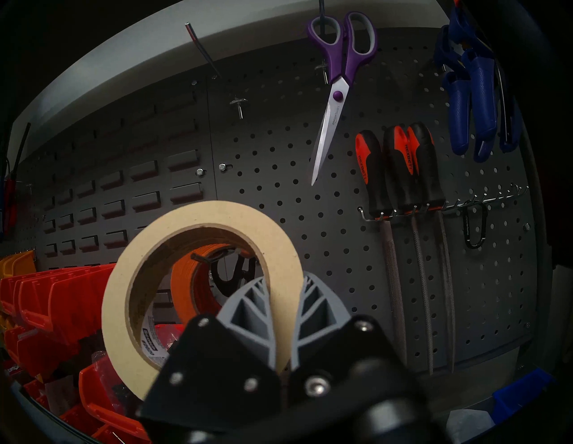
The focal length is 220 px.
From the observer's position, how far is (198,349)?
0.212 feet

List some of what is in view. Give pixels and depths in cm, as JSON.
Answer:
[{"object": "upright cream masking-tape roll", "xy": [198, 216], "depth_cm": 12.2}, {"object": "dark grey perforated pegboard", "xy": [340, 235], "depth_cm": 27.8}]

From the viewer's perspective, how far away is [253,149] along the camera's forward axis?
301 mm

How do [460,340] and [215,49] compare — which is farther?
[215,49]

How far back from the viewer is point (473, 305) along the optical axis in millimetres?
244

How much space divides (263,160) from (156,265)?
0.21 metres

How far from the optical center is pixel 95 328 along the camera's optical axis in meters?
0.22

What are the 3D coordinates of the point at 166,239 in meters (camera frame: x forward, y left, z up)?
(0.119, 0.065, -0.011)

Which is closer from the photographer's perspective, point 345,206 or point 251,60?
point 345,206

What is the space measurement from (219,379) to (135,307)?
0.268ft

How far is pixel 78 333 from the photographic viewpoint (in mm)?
192

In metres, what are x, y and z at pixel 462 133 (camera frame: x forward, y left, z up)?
(0.207, -0.197, 0.094)

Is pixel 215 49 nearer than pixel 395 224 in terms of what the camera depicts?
No

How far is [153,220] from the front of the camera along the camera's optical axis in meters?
0.32

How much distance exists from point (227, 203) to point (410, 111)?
0.29 metres

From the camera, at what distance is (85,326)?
20.3 cm

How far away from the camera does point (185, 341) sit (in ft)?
0.22

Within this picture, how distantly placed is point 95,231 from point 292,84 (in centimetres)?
40.9
